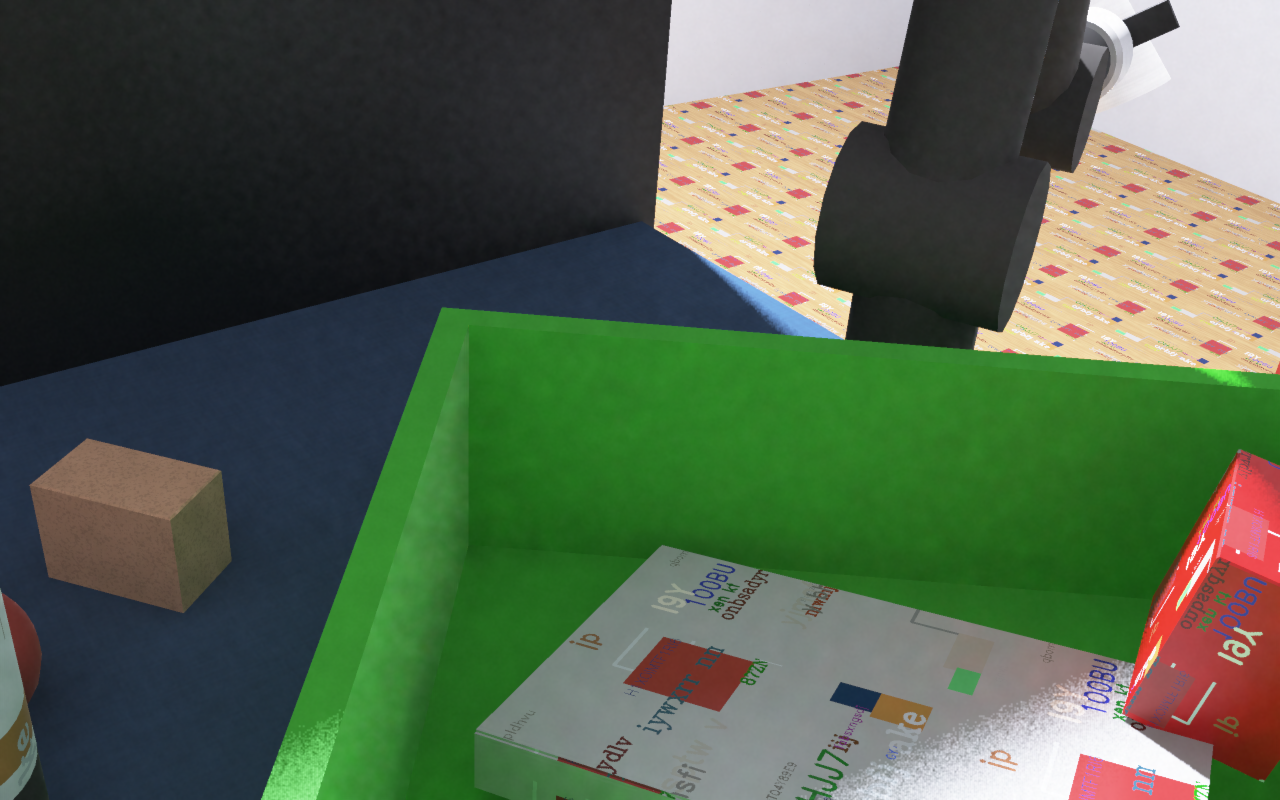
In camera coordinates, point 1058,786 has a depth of 45 cm.
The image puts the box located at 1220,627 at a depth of 45 cm.
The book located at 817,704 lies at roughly 49 cm from the camera.
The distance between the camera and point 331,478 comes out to 67 cm.
